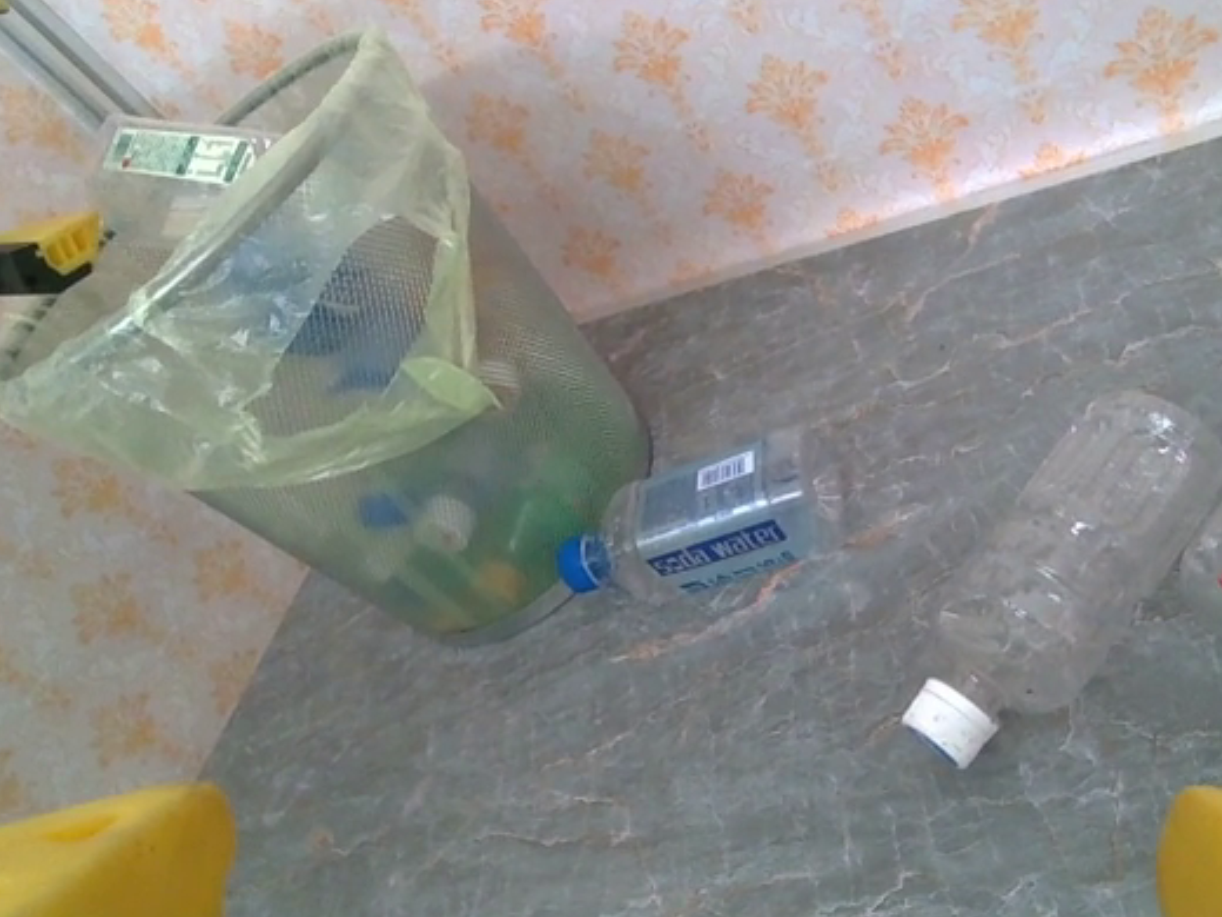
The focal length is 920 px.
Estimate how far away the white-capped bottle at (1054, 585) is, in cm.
35.6
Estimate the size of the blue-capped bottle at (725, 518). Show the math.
Actual size ~ 16.7 cm
Edge pixels: (562, 579), (842, 476)
Apparent size = sqrt((842 - 562)**2 + (579 - 476)**2) = 298 px
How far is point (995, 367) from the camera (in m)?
0.497
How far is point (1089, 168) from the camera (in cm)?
56.6
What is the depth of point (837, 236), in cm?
67.3
